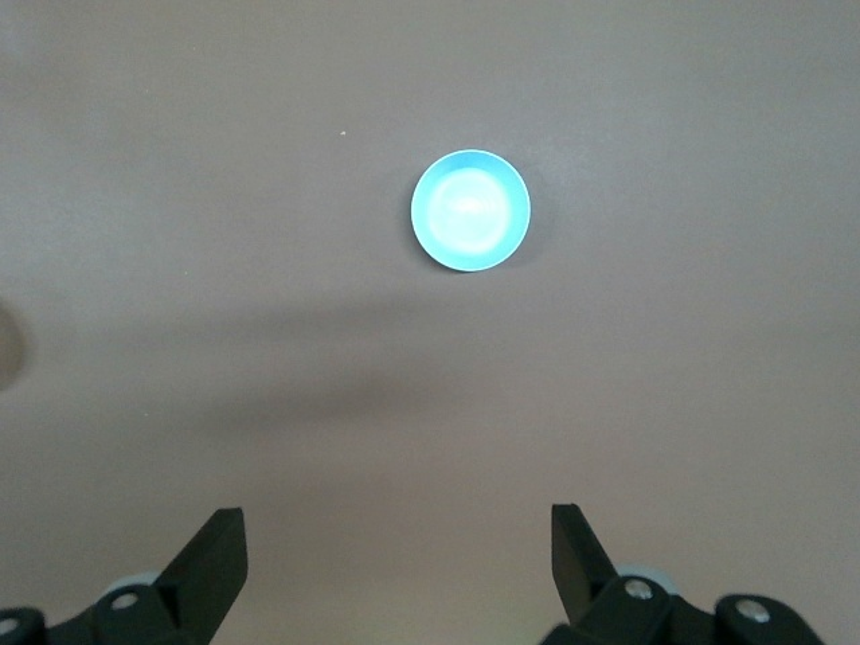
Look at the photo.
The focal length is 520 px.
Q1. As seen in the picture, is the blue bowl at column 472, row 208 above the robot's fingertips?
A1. yes

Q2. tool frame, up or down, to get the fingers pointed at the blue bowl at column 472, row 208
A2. up

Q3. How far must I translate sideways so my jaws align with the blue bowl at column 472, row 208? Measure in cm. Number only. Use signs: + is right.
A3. +5.7

